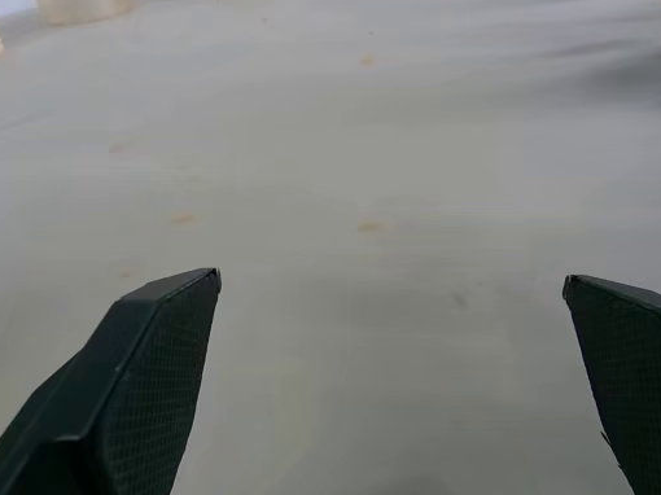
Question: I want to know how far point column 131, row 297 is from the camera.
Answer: ~7.9 centimetres

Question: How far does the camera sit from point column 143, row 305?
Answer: ~7.6 centimetres

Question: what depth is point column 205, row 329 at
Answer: ~9.3 centimetres

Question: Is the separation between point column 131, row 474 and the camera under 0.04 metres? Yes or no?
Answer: no

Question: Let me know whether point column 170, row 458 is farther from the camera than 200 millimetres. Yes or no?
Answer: no

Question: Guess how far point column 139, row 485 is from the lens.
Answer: ~6.6 centimetres

